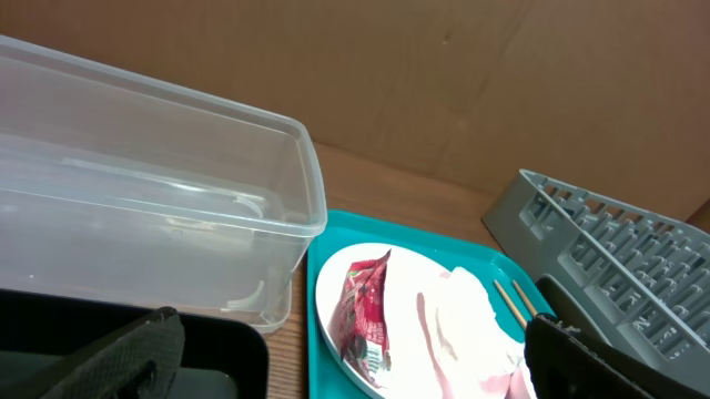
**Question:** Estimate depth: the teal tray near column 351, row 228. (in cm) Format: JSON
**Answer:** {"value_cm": 43.2}

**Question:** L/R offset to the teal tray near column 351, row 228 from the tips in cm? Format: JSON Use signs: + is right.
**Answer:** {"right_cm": -0.6}

